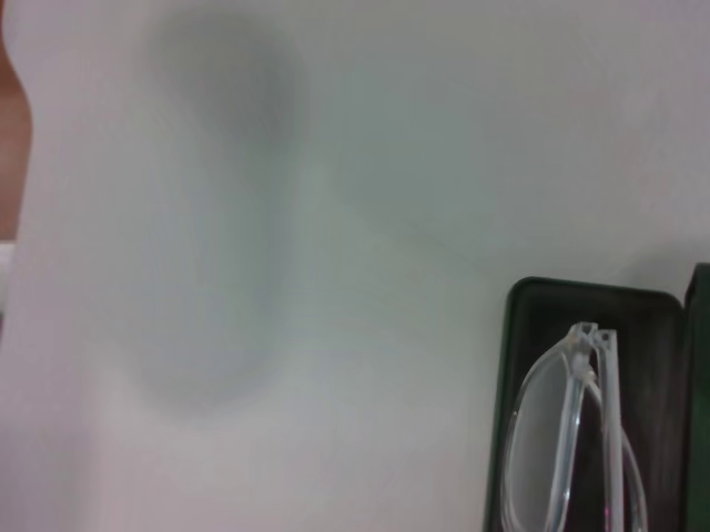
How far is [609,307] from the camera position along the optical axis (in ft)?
0.914

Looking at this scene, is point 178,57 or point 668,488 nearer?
point 668,488

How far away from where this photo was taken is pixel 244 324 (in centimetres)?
29.2

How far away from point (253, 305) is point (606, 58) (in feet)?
0.636

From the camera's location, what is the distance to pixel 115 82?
0.317m

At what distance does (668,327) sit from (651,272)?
0.081 feet

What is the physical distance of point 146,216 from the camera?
0.304 meters

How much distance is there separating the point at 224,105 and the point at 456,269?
13.1cm

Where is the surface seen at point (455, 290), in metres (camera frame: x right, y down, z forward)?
(0.040, 0.010, 0.289)

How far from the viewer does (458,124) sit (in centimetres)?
30.4

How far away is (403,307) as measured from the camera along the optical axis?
11.37 inches

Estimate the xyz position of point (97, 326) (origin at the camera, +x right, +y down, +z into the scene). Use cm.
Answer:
(-11.6, 2.6, 29.5)

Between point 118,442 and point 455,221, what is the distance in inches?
6.77

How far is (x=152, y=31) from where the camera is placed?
0.321 m

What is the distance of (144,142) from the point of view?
0.311 metres

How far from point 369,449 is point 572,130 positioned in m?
0.165

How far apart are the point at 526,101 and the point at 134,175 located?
181mm

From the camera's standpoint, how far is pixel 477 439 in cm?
27.7

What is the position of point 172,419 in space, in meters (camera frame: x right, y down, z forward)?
(-0.080, 0.064, 0.285)
